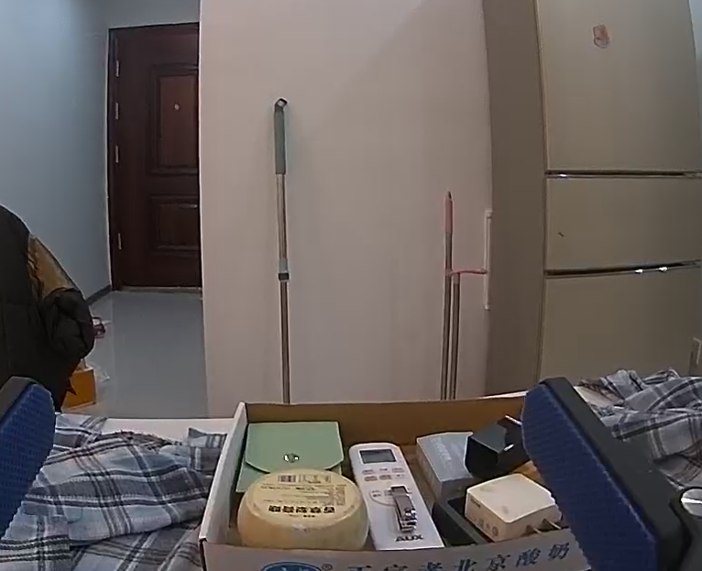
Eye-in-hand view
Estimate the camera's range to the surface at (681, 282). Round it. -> 140 cm
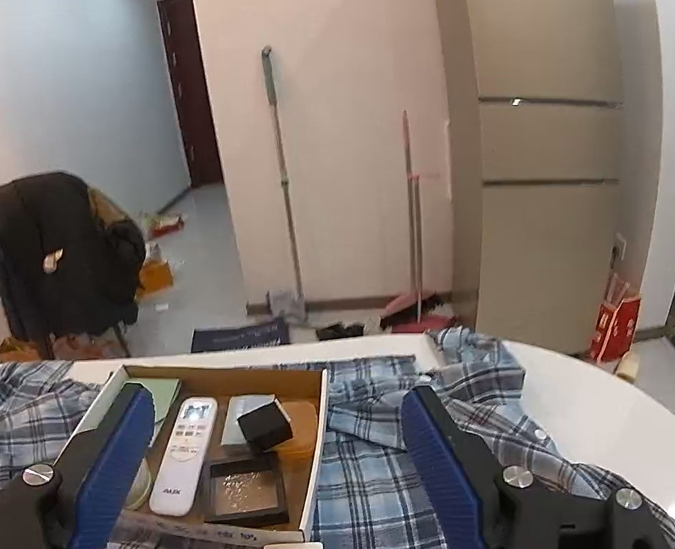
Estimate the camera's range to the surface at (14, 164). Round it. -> 178 cm
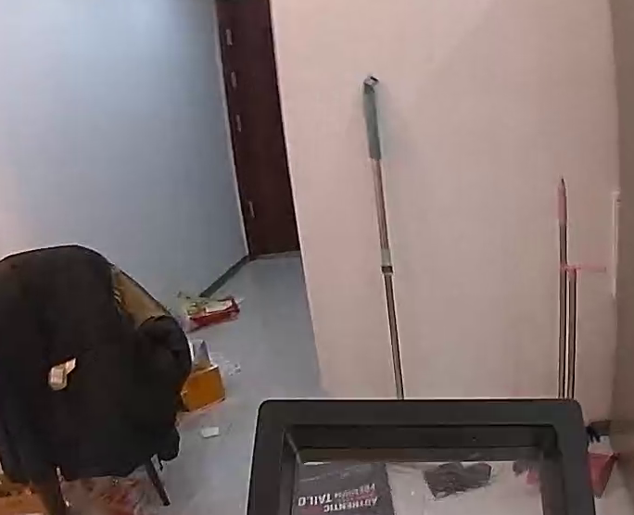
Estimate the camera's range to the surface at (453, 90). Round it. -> 151 cm
